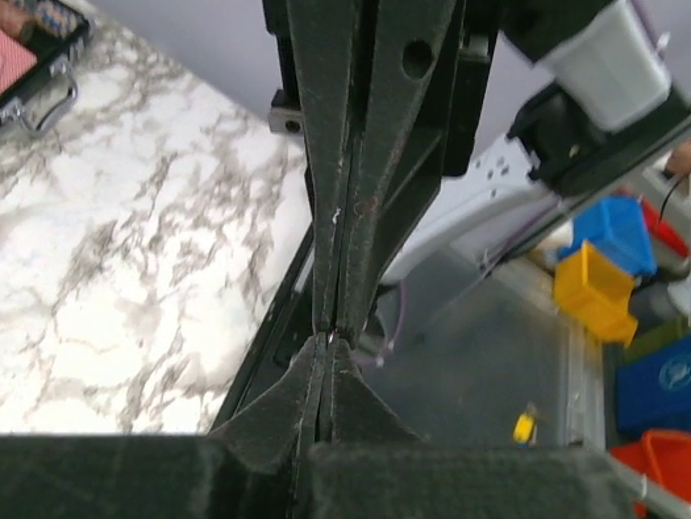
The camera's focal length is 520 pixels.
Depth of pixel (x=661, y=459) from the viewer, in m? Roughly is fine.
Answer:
1.69 m.
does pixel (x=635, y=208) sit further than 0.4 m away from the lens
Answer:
Yes.
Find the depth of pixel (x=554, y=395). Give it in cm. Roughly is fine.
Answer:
85 cm.
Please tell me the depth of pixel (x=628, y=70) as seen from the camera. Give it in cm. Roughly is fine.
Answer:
35 cm.
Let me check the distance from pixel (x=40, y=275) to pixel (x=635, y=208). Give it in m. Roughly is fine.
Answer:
1.02 m.
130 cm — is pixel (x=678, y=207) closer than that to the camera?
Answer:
Yes.
